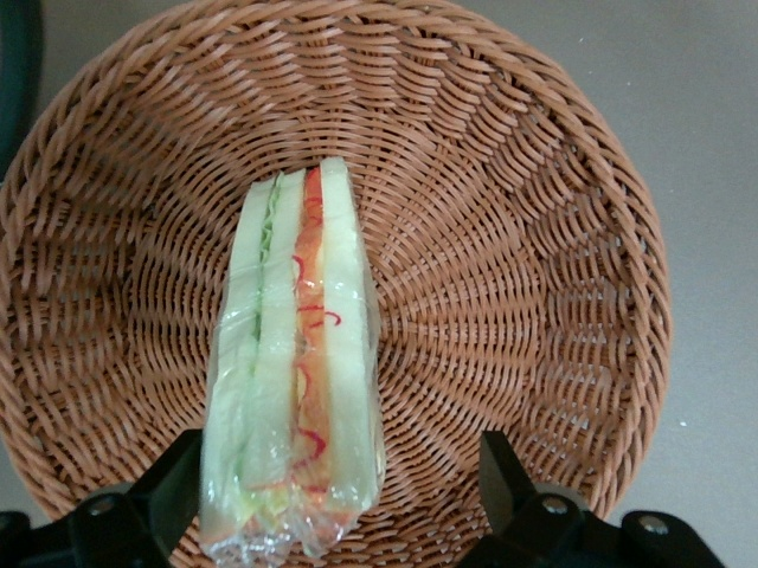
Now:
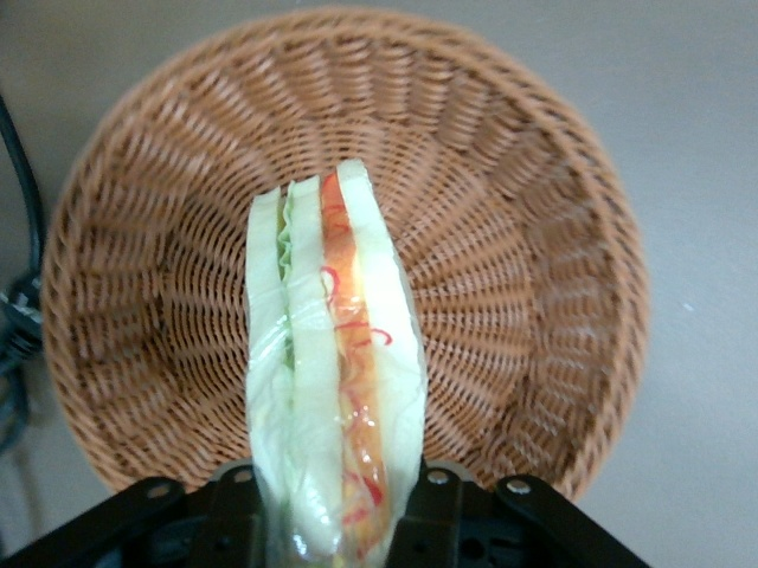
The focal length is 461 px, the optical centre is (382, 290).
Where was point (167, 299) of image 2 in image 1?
[141, 250]
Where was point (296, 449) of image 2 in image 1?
moved
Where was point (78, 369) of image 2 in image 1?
[11, 299]
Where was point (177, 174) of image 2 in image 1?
[196, 117]
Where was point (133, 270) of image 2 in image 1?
[112, 206]
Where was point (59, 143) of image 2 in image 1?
[74, 40]
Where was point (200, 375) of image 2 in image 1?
[152, 343]
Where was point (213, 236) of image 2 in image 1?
[215, 197]
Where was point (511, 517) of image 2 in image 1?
on the gripper
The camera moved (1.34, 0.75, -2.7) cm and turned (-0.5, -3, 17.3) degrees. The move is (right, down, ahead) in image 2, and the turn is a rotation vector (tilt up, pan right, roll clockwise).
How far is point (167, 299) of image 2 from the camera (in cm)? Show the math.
In image 1: (141, 250)
Lens distortion: small
Without the rotation = (141, 250) rotated by (0.5, 3, -17.3) degrees = (169, 315)
Shift in y = 315 - 299 = 16 px
Pixels from centre = 315 - 290 = 25 px
Depth = (focal length × move down - pixels from centre × move ahead) / shift = (461 × 0.75 - 25 × (-2.7)) / 16 = (345.75 - (-67.5)) / 16 = 413.25 / 16 = 25.8 cm
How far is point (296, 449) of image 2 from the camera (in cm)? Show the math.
In image 1: it moved, so can't triangulate
Depth ≈ 11.4 cm
